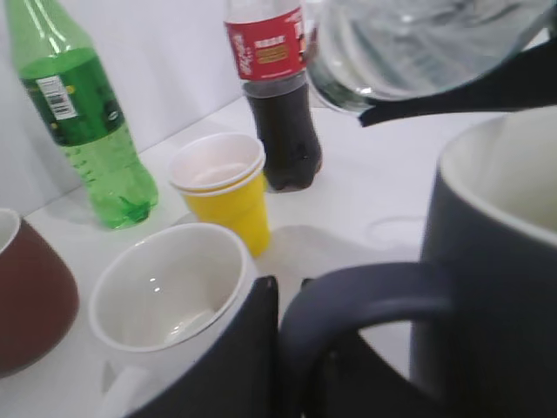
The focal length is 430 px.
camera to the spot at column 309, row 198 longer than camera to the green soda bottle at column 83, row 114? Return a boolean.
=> true
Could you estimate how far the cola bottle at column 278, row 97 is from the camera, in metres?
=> 0.360 metres
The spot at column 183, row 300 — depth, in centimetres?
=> 27.2 centimetres
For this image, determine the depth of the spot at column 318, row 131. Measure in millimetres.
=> 495 millimetres
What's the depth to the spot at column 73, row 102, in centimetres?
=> 33.6 centimetres
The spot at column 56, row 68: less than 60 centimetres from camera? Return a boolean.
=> true
